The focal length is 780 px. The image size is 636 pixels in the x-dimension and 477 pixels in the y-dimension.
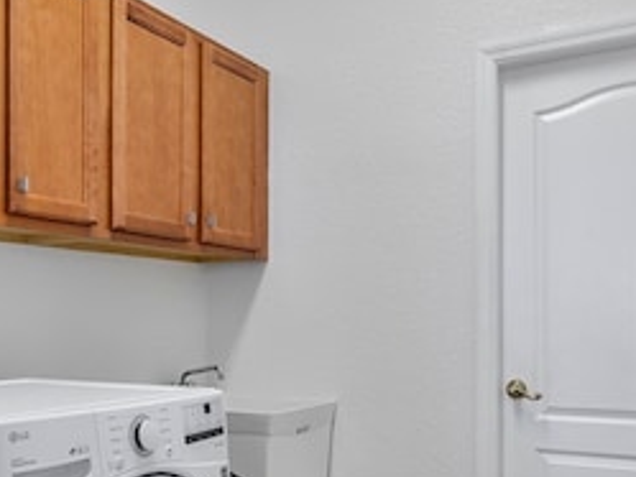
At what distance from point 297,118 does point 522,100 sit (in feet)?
2.61

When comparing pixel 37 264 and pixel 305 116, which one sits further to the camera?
pixel 305 116

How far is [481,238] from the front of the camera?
8.64ft

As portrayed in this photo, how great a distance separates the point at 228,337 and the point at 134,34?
123 cm

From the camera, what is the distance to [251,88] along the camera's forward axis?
293 cm

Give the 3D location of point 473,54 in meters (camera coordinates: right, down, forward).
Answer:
(0.50, -0.59, 2.73)

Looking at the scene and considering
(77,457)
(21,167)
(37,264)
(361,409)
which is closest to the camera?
(77,457)

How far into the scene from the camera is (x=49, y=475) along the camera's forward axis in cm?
124

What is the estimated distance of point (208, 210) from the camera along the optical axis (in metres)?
2.62

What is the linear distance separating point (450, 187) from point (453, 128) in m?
0.20

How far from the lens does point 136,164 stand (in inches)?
90.9

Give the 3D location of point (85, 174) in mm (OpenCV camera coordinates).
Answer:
(-640, -172, 2103)

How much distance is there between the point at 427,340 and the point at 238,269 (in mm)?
799

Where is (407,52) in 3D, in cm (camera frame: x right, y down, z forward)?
(29, -63, 284)

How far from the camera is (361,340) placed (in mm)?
2809

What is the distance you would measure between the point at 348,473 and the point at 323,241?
85 cm

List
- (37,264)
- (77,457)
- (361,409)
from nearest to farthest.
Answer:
(77,457)
(37,264)
(361,409)

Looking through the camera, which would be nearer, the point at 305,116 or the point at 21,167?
the point at 21,167

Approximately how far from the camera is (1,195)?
1839 mm

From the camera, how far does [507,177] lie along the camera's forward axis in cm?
271

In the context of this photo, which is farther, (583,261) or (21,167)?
(583,261)

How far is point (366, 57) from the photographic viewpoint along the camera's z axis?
2.90 m

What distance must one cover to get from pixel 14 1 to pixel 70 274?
89cm
